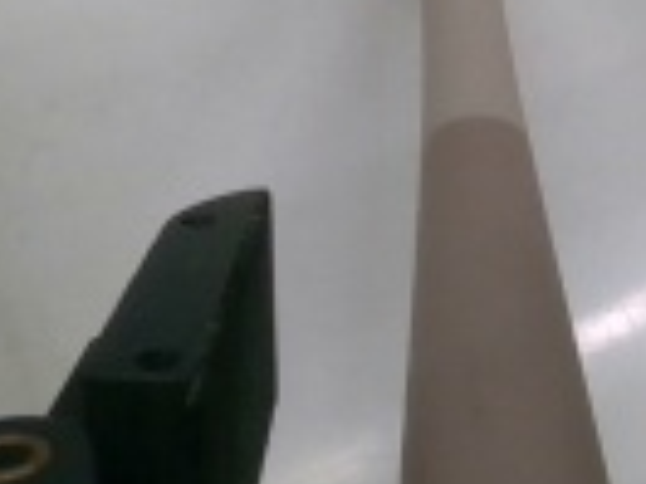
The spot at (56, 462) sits 7 centimeters from the camera.
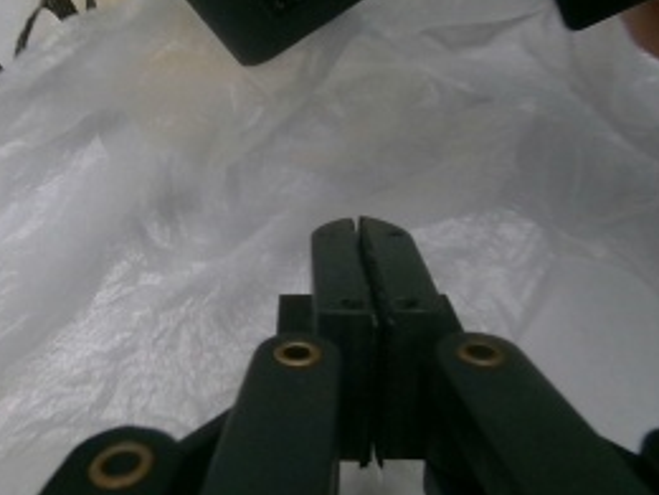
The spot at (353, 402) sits 8 centimeters from the camera.
